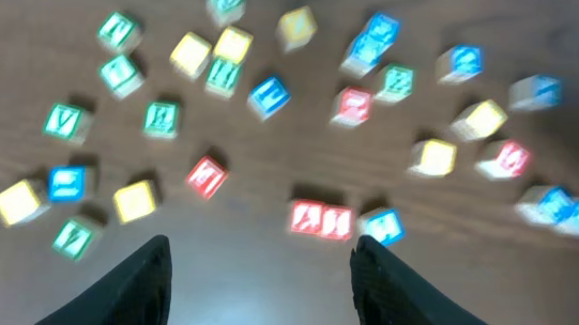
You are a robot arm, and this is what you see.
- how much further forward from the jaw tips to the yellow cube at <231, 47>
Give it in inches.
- 11.7 in or so.
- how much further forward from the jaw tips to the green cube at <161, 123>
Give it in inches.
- 9.6 in or so.
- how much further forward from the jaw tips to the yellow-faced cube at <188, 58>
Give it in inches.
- 11.3 in or so.
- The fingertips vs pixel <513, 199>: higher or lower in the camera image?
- The fingertips are lower in the camera image.
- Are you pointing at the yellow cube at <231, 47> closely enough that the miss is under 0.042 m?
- Yes.
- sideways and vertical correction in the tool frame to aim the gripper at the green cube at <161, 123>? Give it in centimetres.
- The in-plane displacement from the gripper axis to the green cube at <161, 123> amounts to 9.8 cm to the left and 7.2 cm down.
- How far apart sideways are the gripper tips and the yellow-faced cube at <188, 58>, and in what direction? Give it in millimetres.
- Approximately 73 mm to the left.
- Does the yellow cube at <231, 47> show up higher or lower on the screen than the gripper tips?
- The yellow cube at <231, 47> is higher in the picture.
